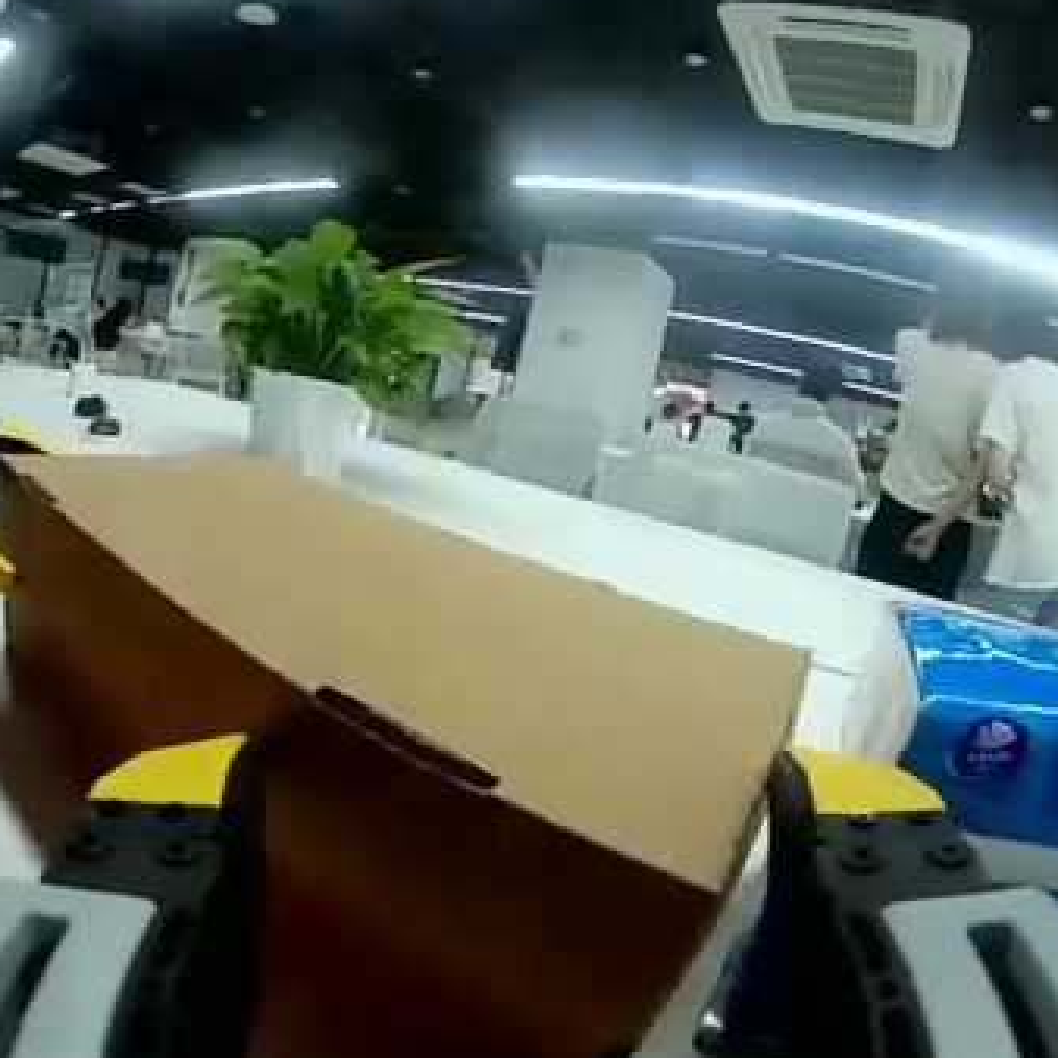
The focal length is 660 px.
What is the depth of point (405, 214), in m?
5.076
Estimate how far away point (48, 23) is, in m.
2.506
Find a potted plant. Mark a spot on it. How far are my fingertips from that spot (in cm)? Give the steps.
Where the fingertips would meet: pixel (547, 730), depth ≈ 12.8 cm
Potted plant: pixel (333, 333), depth ≈ 77.8 cm
Ahead = object depth - fingertip depth = 77.8 - 12.8 = 65.0 cm
Right of the fingertips ≈ -20.5 cm
Down from the fingertips ≈ -21.1 cm
Total distance = √(ahead² + right² + down²) = √(65.0² + (-20.5)² + (-21.1)²) = 71.3 cm
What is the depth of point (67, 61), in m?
2.961
